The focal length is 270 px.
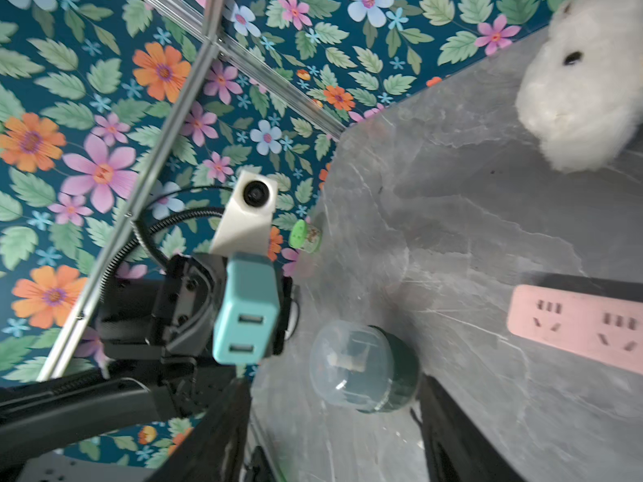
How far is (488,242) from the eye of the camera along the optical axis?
1.034 ft

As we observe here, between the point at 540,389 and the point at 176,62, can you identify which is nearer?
the point at 540,389

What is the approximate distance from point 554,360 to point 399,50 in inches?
19.67

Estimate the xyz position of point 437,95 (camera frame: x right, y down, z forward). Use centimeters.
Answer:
(20.6, -24.1, 47.9)

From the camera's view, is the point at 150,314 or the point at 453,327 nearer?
the point at 150,314

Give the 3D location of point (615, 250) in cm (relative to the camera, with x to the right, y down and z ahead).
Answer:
(24.3, 0.7, 22.2)

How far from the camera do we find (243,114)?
712 mm

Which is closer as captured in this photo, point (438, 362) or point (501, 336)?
point (501, 336)

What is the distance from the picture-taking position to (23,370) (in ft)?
1.841

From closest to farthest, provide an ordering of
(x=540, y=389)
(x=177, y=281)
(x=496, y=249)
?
(x=177, y=281), (x=540, y=389), (x=496, y=249)

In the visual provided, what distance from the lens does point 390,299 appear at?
1.339ft

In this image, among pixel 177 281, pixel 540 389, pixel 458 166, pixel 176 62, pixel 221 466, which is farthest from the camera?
pixel 176 62

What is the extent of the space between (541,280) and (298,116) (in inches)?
27.33

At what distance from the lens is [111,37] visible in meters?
0.567

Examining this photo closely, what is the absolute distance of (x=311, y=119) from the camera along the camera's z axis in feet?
2.537

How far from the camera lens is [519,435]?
0.235m

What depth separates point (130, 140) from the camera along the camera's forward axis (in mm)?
602

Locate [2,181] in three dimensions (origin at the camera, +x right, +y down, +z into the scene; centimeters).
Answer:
(-59.6, -10.5, 52.0)

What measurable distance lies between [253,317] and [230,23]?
69.1 cm

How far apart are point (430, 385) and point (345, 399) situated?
0.233 metres

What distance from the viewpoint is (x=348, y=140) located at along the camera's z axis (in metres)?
0.721

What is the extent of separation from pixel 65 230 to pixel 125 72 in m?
0.332

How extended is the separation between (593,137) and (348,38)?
1.467 ft
